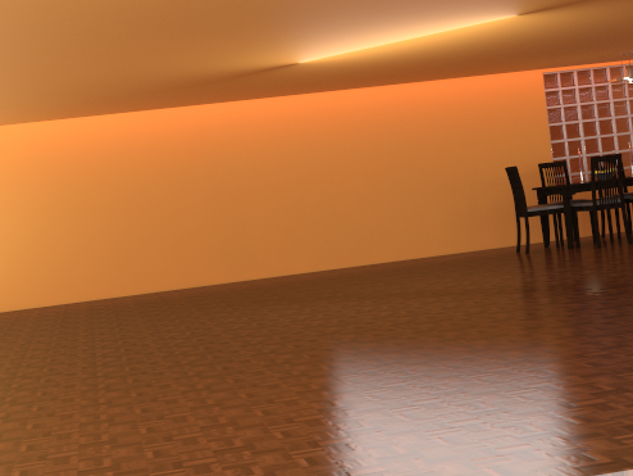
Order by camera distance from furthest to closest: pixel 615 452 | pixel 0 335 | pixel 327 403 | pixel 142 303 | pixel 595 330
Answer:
pixel 142 303, pixel 0 335, pixel 595 330, pixel 327 403, pixel 615 452

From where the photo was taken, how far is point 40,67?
267 inches

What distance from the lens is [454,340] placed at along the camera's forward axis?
540cm

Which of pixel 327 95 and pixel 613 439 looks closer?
pixel 613 439

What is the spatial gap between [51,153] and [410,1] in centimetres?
558

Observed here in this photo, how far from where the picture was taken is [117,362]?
5997 mm

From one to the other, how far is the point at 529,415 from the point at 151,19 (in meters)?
2.98

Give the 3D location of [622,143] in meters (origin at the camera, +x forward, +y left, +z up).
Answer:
(11.89, -3.15, 0.98)

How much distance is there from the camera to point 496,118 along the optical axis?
38.0 feet

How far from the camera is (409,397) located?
13.5 ft

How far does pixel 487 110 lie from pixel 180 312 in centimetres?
452

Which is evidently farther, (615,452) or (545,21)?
(545,21)

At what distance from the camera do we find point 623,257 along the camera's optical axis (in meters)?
8.87

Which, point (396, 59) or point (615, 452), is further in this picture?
point (396, 59)

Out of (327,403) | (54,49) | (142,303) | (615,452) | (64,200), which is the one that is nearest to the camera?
(615,452)

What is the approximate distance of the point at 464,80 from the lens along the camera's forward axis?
37.8ft

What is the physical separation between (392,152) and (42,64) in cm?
527

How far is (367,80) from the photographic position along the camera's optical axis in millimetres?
10143

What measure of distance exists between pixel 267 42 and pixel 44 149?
4.42 metres

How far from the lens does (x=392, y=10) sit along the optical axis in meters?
6.28

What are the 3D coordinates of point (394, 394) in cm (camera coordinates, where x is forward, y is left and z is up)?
(419, -28, -57)

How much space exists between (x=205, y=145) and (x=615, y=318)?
20.3 ft

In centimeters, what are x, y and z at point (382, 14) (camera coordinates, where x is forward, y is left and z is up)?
(638, -37, 125)
